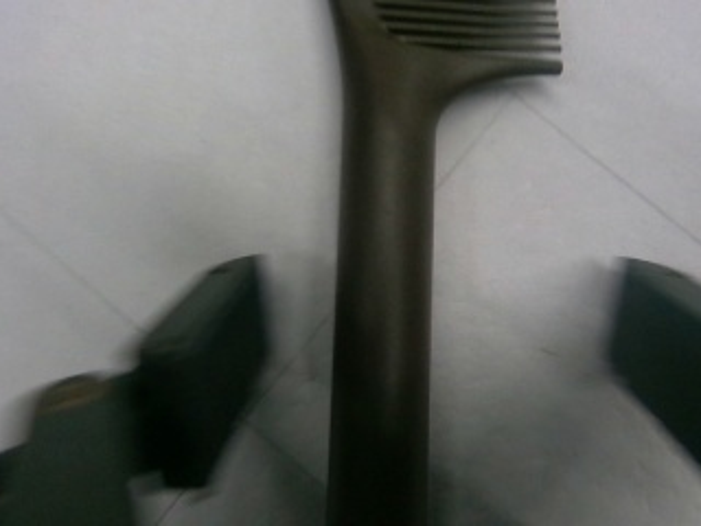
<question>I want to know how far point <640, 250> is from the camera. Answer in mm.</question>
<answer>98mm.</answer>
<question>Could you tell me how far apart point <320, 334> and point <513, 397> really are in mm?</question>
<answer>44mm.</answer>
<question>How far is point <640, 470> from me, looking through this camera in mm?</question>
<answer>97mm.</answer>
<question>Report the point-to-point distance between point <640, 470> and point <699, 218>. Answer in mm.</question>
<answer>56mm.</answer>
